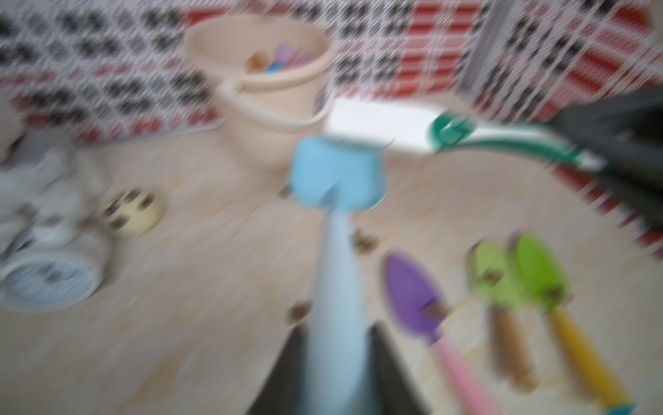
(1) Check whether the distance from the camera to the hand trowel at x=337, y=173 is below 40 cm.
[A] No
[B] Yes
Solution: [B] Yes
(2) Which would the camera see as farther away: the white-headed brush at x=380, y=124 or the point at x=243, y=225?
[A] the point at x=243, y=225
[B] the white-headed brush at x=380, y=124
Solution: [A] the point at x=243, y=225
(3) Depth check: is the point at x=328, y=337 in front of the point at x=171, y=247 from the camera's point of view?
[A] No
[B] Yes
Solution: [B] Yes
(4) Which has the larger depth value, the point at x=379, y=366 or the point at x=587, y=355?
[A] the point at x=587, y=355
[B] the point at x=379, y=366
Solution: [A] the point at x=587, y=355
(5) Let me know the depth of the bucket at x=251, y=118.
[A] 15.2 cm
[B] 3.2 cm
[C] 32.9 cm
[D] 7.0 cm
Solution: [C] 32.9 cm
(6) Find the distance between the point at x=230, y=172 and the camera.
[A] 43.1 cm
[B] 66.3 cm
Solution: [A] 43.1 cm
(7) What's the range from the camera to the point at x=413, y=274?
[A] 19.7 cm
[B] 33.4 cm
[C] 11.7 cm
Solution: [B] 33.4 cm
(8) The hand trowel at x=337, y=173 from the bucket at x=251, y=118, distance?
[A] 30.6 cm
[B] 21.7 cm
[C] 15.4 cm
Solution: [B] 21.7 cm
